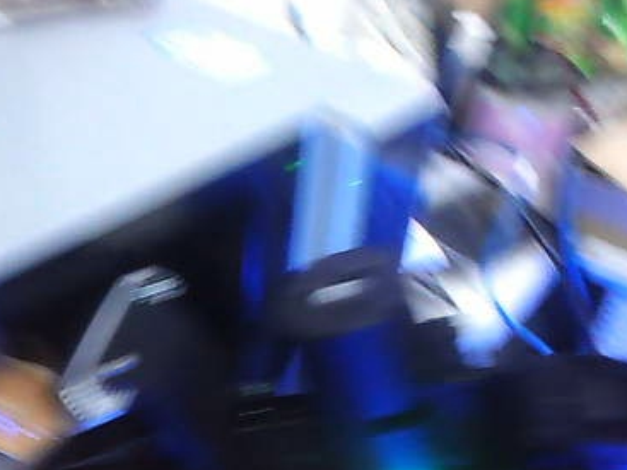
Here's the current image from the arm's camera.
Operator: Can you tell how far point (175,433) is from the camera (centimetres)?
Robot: 33.2 cm
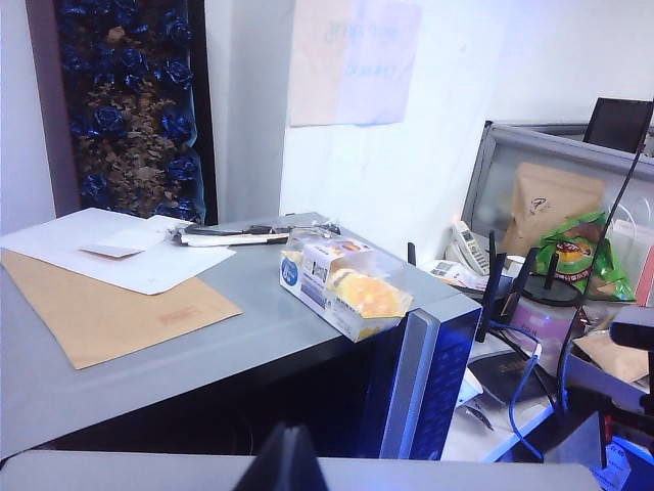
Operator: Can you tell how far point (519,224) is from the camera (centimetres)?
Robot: 118.9 cm
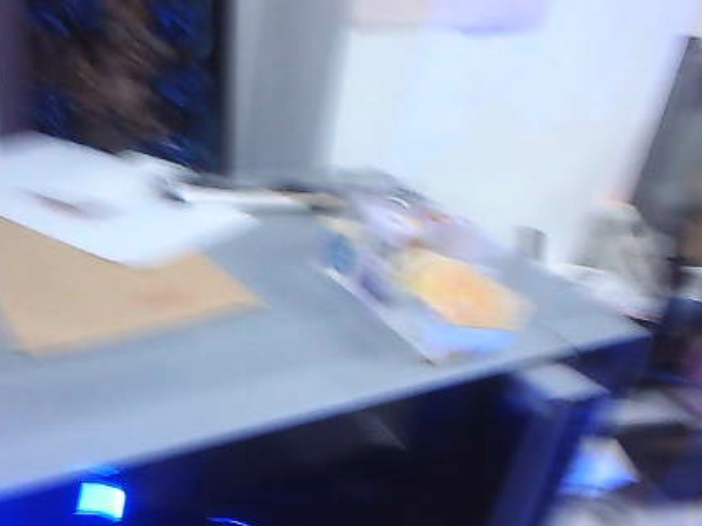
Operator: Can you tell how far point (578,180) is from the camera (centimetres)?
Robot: 113.3 cm
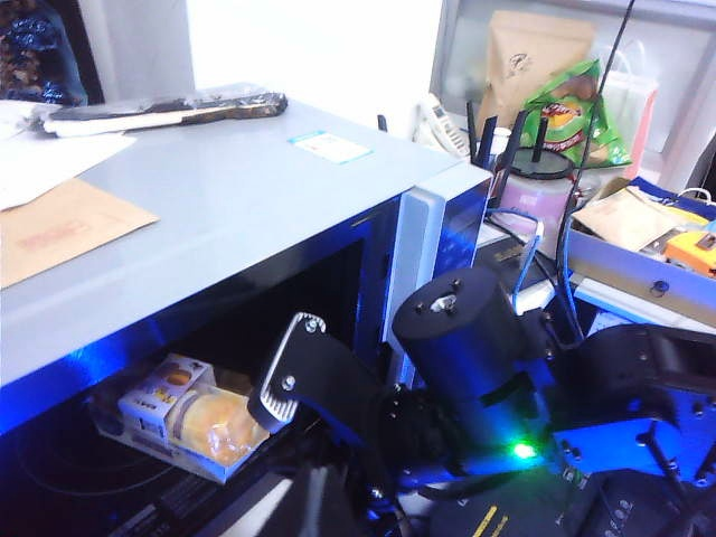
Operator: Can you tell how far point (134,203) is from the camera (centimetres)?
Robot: 32.1 cm
